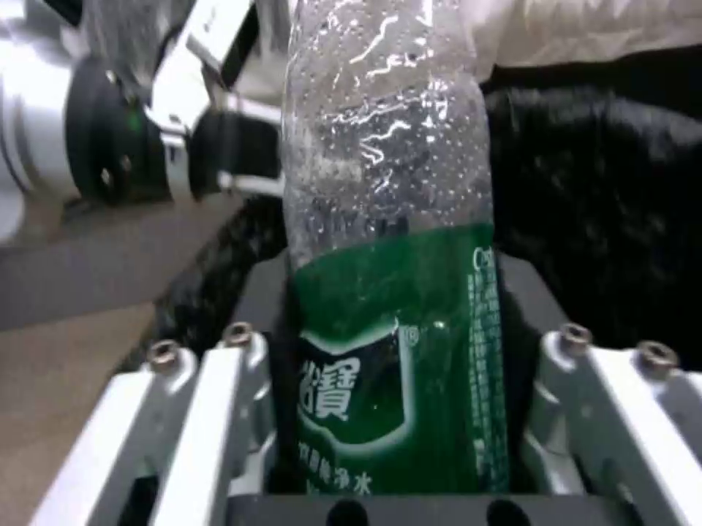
(1) Compute the norm of the vector from the spot at column 208, row 299 to the spot at column 164, row 102. [millimetres] Answer in JSON.
Solution: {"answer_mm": 88}
(2) Between the spot at column 129, row 166 and the spot at column 141, row 128, how far is it, in millimetres? Answer in JSON.
Solution: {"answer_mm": 20}
(3) Please estimate how far the spot at column 595, row 35 lies from the spot at column 148, row 154. [millimetres] Answer in JSON.
Solution: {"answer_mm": 766}
(4) The spot at column 129, row 166: more than 90 mm from the lens or not? Answer in JSON.
Solution: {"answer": true}
(5) Does the spot at column 164, row 102 or the spot at column 595, row 35 sit farther from the camera? Answer in JSON.
Solution: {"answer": "spot at column 595, row 35"}
(6) Looking at this photo, what's the depth of the spot at column 208, row 299, in millimetres? Answer in JSON.
Solution: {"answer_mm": 199}
